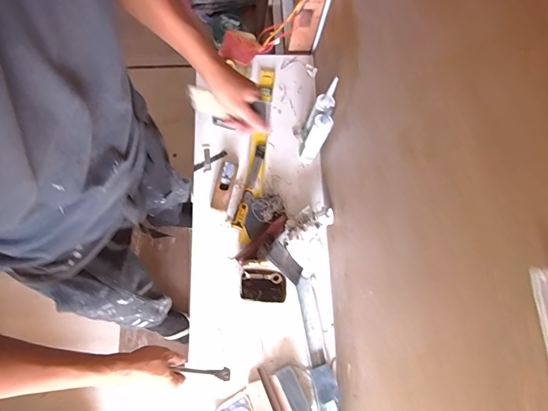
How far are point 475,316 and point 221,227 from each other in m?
0.748

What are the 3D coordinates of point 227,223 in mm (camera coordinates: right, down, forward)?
(-144, 55, 1121)

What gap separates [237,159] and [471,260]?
0.804m

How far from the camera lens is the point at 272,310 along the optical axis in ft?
3.471

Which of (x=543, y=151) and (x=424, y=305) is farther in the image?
(x=424, y=305)

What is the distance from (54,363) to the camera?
1.418 ft

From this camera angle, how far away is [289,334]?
104.7cm

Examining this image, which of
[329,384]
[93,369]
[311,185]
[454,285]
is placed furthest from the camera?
[311,185]

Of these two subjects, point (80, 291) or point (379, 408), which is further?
point (379, 408)

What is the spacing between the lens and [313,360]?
102.2 centimetres

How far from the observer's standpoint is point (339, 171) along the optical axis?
1045 mm

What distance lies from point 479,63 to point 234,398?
0.894 metres

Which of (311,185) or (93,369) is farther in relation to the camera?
(311,185)

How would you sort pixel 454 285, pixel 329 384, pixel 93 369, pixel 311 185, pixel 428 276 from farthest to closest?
pixel 311 185 > pixel 329 384 > pixel 428 276 > pixel 454 285 > pixel 93 369

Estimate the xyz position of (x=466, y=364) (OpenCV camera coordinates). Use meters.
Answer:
(0.237, 0.201, 0.507)

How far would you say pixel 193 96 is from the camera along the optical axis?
2.196ft

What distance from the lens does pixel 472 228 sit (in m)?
0.498

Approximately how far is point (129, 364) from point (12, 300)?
1.422 meters

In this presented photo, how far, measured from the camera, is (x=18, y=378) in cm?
39.4

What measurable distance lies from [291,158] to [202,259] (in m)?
0.425

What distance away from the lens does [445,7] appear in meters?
0.572

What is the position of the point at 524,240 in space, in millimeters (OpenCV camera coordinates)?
(245, 36, 417)

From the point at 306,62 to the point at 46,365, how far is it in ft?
3.817
